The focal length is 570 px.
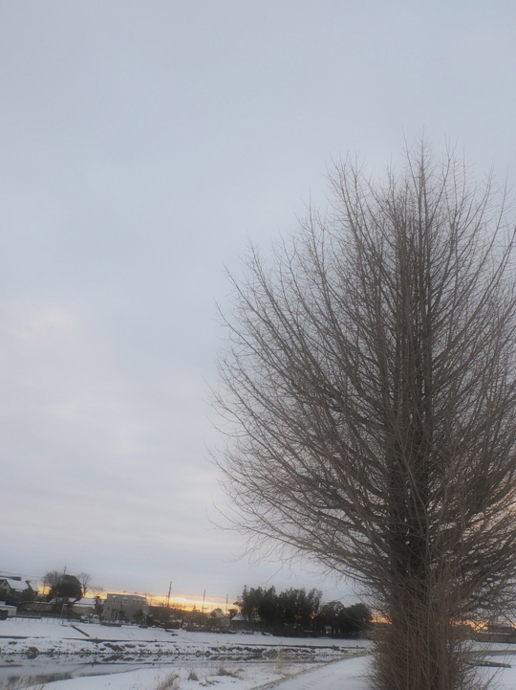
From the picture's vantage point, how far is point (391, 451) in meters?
7.21

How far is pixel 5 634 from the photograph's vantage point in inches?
1289

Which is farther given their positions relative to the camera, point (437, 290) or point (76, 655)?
point (76, 655)

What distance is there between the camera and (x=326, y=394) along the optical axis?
763cm

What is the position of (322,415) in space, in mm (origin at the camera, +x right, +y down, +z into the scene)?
(877, 956, 7516)

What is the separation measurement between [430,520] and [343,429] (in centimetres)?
164

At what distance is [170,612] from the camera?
69.3 metres

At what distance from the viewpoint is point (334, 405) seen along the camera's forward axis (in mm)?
7698

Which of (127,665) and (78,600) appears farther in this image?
(78,600)

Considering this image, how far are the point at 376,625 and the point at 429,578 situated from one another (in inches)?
58.3

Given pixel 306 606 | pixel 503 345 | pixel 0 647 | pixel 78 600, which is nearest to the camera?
pixel 503 345

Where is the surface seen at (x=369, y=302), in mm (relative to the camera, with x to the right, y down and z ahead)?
(1587, -584, 8008)

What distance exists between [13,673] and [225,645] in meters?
28.8

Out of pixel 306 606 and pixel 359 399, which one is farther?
pixel 306 606

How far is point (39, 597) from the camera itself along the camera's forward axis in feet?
227

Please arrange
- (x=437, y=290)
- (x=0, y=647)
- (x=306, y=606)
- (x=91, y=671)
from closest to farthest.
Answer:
(x=437, y=290) < (x=91, y=671) < (x=0, y=647) < (x=306, y=606)

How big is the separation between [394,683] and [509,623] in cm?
208

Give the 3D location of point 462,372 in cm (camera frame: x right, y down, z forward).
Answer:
(275, 38, 746)

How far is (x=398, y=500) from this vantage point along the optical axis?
730cm

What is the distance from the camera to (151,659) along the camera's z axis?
98.4ft

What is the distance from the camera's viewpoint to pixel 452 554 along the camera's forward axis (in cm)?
654

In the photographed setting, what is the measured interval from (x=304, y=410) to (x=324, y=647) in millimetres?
51362

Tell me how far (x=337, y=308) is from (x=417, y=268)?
128 centimetres
